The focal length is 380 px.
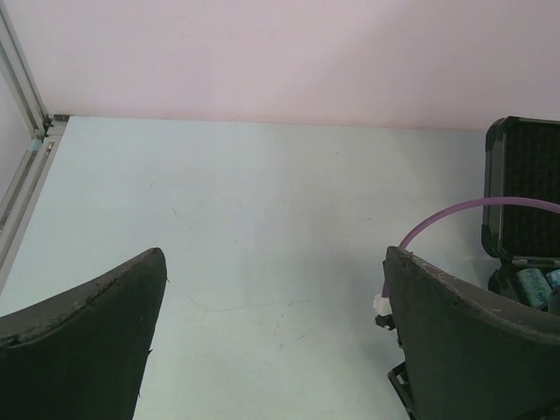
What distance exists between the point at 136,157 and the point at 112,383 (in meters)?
0.602

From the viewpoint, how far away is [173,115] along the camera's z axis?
0.726m

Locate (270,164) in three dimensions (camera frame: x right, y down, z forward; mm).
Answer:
(-17, -81, 681)

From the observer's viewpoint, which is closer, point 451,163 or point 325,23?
point 325,23

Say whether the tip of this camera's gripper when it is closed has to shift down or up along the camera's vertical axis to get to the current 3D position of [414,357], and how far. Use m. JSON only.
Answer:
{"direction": "down", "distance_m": 0.028}

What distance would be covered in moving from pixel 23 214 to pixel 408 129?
0.734 meters

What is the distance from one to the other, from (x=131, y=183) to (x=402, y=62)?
0.528 meters

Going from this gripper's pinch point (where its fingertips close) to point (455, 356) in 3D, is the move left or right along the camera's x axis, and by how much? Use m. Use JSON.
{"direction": "right", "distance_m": 0.045}

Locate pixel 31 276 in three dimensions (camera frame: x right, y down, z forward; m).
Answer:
(-0.326, 0.087, 0.488)

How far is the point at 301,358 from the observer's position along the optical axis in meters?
0.467

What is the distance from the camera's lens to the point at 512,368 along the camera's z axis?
0.068 metres

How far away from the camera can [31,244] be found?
518 millimetres

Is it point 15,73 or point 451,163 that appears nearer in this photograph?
point 15,73

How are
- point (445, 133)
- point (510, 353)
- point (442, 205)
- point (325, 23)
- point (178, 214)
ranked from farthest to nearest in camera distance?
point (445, 133)
point (442, 205)
point (325, 23)
point (178, 214)
point (510, 353)

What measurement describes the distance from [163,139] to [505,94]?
694 mm

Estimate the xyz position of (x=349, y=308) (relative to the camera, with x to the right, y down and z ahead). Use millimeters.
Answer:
(96, 136, 520)

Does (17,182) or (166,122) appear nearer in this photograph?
(17,182)

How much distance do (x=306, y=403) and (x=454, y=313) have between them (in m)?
0.398

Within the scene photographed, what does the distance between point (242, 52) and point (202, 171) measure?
0.218 metres

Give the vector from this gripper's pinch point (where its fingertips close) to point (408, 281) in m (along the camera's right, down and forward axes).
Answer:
(0.044, 0.005, -0.026)

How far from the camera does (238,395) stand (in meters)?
0.429

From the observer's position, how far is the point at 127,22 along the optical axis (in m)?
0.588

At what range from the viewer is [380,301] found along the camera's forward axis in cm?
40.3

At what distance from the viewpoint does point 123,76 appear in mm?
656

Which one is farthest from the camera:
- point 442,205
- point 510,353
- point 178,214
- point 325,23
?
point 442,205

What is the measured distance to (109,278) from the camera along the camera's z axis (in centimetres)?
10.7

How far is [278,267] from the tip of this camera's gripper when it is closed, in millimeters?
403
